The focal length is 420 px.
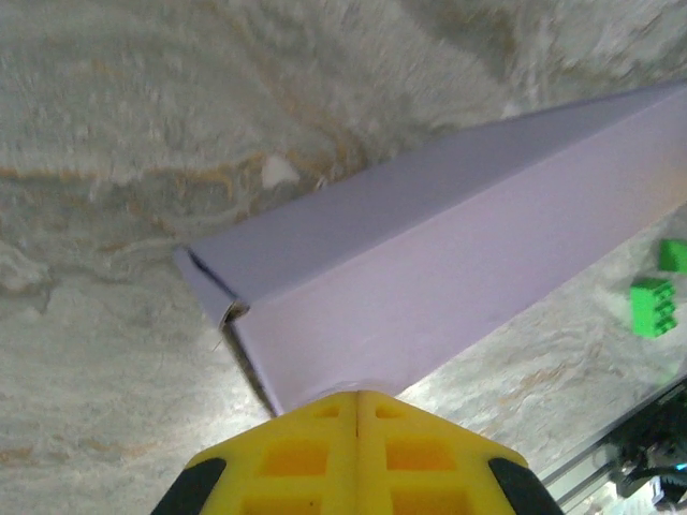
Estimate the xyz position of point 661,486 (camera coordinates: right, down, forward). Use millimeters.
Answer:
(340, 248, 453)

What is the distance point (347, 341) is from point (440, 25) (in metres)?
0.253

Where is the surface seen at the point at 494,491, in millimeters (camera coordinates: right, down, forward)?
(19, 31, 54)

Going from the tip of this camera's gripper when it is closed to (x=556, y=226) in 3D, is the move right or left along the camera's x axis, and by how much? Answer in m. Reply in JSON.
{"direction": "right", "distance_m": 0.065}

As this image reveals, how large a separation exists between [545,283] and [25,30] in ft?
0.782

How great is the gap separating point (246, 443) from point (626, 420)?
469 mm

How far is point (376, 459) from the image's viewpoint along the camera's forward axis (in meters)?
0.063

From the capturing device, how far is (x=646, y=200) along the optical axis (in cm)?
15.3

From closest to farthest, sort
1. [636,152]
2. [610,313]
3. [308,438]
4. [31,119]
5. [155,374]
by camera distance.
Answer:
1. [308,438]
2. [636,152]
3. [31,119]
4. [155,374]
5. [610,313]

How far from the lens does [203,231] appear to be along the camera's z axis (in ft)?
0.736

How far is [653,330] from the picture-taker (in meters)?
0.384

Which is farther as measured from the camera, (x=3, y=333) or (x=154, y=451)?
(x=154, y=451)

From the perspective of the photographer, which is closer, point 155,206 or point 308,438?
point 308,438

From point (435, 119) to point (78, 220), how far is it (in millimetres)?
217

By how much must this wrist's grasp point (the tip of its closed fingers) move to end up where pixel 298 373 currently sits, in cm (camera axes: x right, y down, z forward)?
(-1.3, -0.8, 0.5)

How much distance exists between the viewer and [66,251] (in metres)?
0.199

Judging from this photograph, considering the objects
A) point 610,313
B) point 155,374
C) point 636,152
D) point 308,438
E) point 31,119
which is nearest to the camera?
point 308,438

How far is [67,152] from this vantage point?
19.5 centimetres

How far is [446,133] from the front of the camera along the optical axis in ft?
0.938

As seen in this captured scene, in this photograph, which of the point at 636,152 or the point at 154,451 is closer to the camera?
the point at 636,152

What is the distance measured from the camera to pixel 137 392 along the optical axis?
218mm

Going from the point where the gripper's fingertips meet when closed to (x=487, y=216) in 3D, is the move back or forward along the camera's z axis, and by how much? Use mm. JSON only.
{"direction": "forward", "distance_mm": 30}

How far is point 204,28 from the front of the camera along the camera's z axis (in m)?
0.216

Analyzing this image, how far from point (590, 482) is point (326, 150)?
395mm

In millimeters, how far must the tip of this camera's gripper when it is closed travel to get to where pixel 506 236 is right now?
69

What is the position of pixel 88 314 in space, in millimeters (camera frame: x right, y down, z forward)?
(-128, 28, 205)

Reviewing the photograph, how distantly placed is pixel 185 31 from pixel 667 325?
0.450 metres
